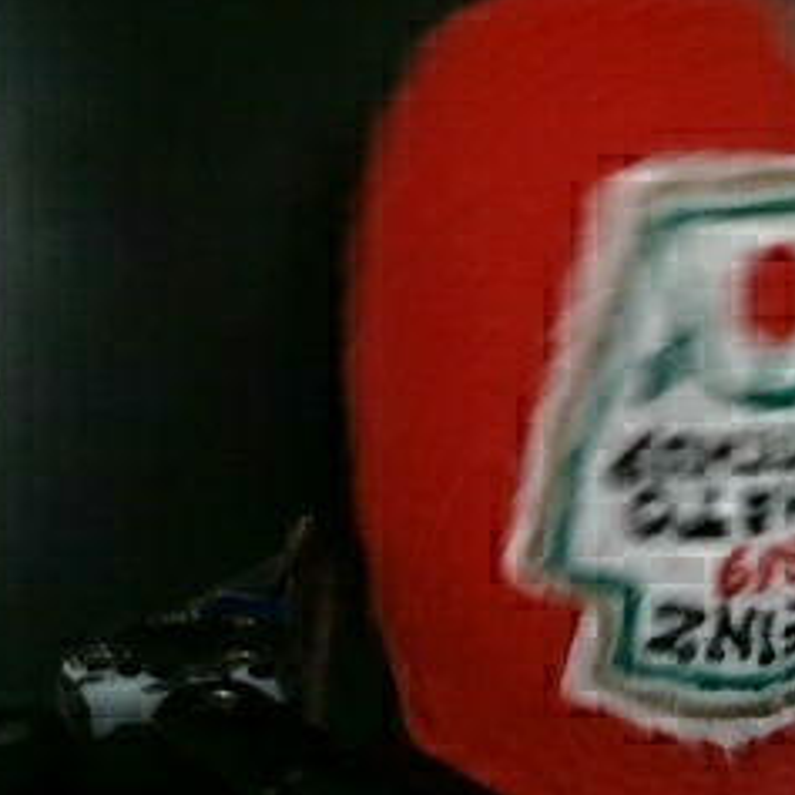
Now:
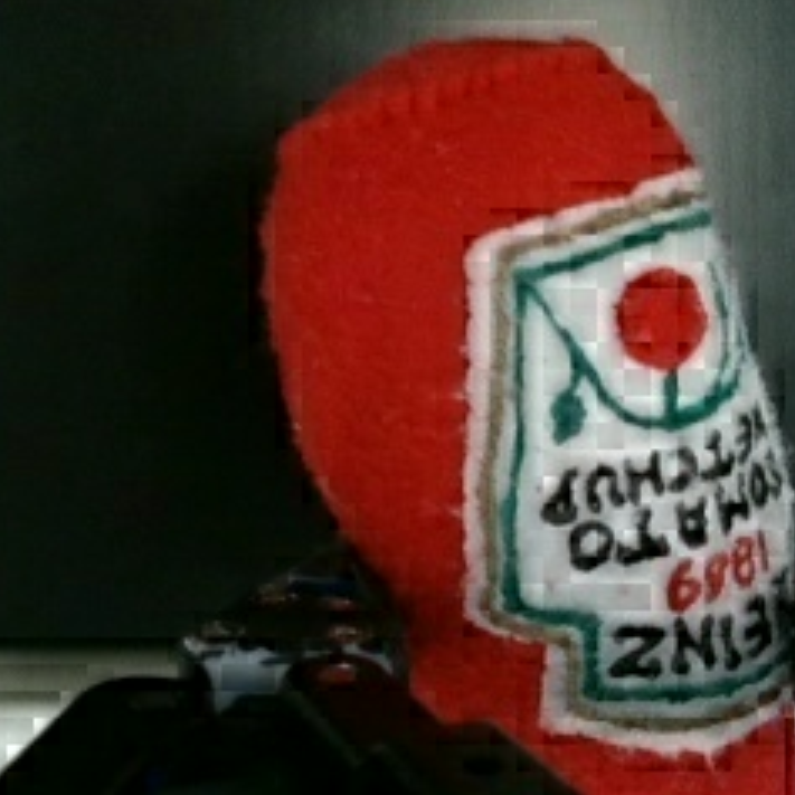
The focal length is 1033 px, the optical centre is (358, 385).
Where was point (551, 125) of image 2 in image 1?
moved
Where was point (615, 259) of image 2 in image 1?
moved
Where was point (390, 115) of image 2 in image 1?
moved
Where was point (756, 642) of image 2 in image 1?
moved
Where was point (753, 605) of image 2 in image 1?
moved
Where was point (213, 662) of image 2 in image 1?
on the gripper
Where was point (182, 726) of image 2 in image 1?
on the gripper
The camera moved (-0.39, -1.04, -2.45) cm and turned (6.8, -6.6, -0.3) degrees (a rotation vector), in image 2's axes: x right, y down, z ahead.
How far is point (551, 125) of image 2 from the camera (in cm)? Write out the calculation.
Same point in image 1: it moved, so can't triangulate
Depth by eye ≈ 12.3 cm
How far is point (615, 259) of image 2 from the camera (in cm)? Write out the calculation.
Same point in image 1: it moved, so can't triangulate
Depth by eye ≈ 12.5 cm
